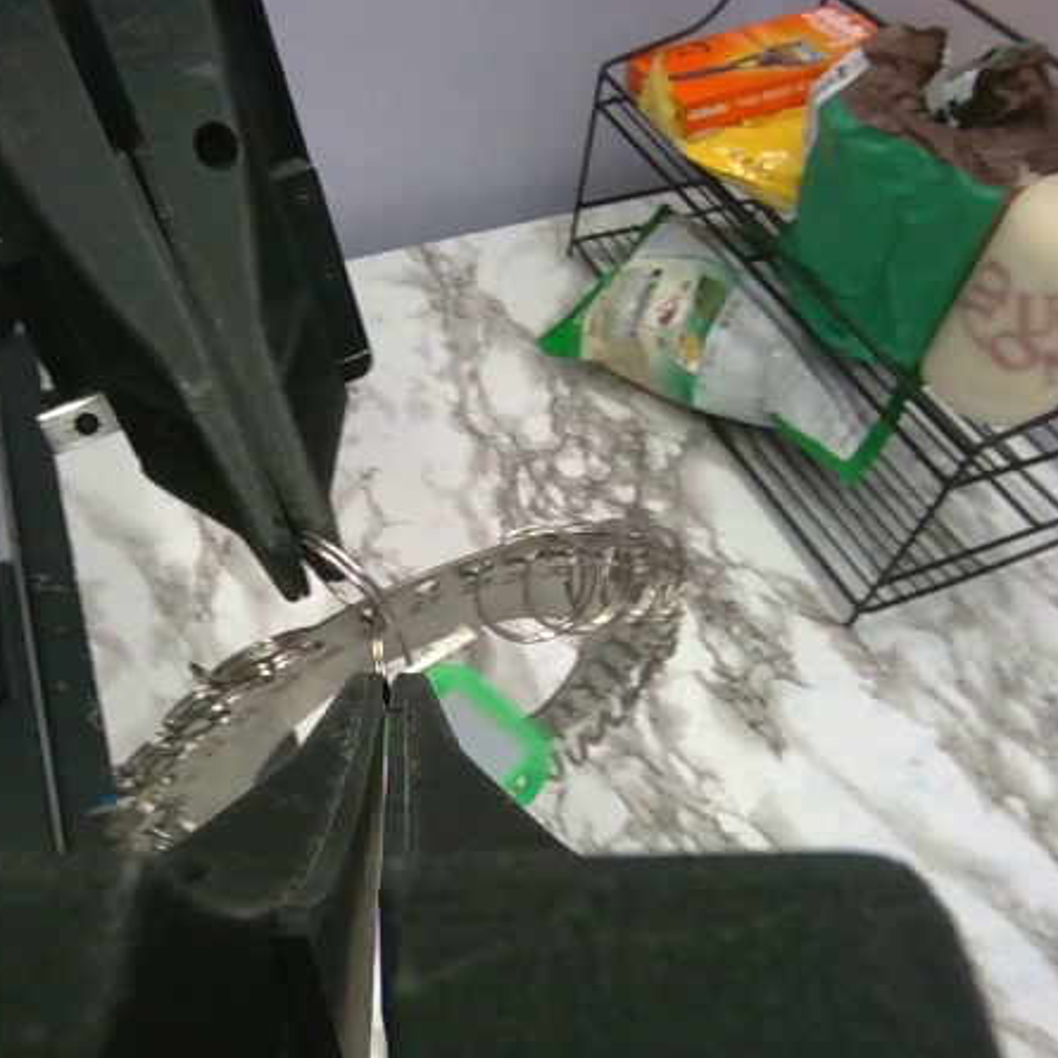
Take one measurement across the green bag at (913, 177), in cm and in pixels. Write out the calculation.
True span ≈ 12.5 cm
Edges: (813, 96), (987, 237)
Span in pixels = √((987 − 813)² + (237 − 96)²) = 224 px
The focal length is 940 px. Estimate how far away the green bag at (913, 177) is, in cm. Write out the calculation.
Depth = focal length × true span / span in pixels = 940 × 12.5 / 224 = 52.5 cm
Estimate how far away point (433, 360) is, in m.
0.76
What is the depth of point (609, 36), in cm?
79.9
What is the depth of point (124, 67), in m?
0.17
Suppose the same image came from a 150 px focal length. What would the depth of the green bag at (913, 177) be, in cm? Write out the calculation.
Depth = focal length × true span / span in pixels = 150 × 12.5 / 224 = 8.4 cm
